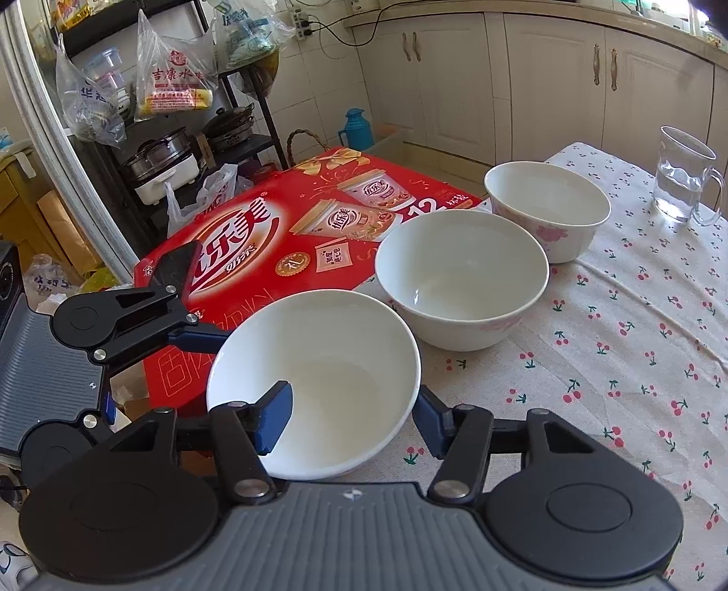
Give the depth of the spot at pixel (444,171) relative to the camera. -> 1.504 metres, roughly.
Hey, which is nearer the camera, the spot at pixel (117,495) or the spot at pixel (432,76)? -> The spot at pixel (117,495).
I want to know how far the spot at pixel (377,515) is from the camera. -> I'd estimate 0.048 metres.
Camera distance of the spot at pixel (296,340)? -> Roughly 0.185 metres from the viewpoint.
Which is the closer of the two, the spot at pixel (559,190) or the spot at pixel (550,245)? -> the spot at pixel (550,245)
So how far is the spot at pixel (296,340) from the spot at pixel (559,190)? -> Roughly 0.260 metres in a straight line.
